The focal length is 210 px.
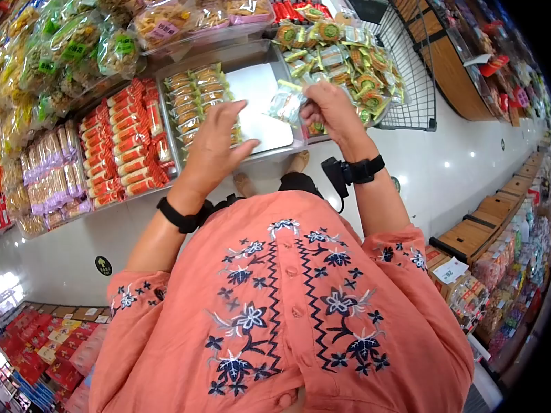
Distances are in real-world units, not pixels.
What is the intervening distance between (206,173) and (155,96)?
279 millimetres

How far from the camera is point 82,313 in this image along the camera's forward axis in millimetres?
1147

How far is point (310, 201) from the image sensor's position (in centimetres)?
35.5

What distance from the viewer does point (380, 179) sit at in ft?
1.026

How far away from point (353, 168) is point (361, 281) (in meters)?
0.200

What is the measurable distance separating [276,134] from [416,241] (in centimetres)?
39.8

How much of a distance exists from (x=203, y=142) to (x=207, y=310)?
233 millimetres

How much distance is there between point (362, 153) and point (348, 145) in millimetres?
29

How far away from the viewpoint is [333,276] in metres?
0.194

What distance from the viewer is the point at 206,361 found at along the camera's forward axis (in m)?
0.128

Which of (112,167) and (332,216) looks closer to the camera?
(332,216)

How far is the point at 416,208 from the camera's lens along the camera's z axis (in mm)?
1709

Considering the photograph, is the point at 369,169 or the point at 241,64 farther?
the point at 241,64

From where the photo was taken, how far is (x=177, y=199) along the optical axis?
30.3 cm

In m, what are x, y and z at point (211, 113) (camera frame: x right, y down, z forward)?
(-0.093, -0.141, 0.288)

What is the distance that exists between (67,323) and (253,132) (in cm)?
228.4

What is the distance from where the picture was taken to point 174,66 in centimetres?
39.0

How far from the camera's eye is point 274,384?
9.7 centimetres

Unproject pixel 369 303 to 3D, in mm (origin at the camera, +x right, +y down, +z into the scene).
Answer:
(87, 85, 163)

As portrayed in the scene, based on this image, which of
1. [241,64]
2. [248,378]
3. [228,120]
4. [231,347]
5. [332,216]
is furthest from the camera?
[241,64]

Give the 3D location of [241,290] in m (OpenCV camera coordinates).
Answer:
(-0.031, 0.082, 0.193)

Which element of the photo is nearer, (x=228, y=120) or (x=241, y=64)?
(x=228, y=120)

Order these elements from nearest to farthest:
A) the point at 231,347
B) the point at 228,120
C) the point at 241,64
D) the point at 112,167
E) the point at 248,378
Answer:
the point at 248,378 → the point at 231,347 → the point at 228,120 → the point at 112,167 → the point at 241,64
